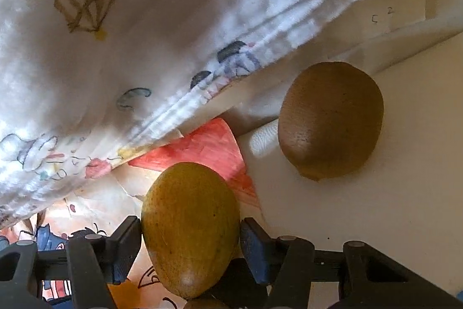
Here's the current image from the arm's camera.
the mango-shaped fruit located at <190, 219> observed depth ... 128 mm.
nearer to lens (the printed white cloth located at <44, 18> / the brown kiwi located at <330, 120>) ... The printed white cloth.
the mango-shaped fruit located at <190, 219> real width ... 45 mm.
